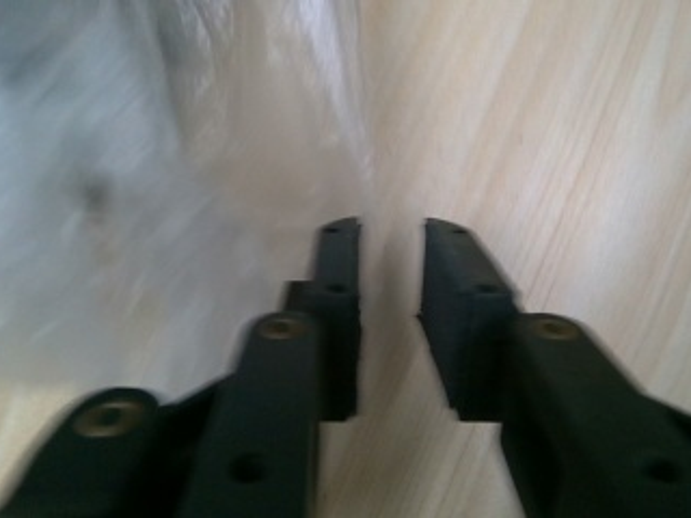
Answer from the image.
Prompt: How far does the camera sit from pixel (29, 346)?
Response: The camera is 12.6 centimetres from pixel (29, 346).

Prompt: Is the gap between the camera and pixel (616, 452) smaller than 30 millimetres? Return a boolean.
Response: false

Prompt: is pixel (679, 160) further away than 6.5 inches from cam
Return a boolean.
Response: false

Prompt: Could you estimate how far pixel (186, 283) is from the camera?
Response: It's 12.7 centimetres away.

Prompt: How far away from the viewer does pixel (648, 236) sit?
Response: Somewhere near 12.0 centimetres.

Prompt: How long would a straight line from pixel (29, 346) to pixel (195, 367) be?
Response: Around 4.4 centimetres.

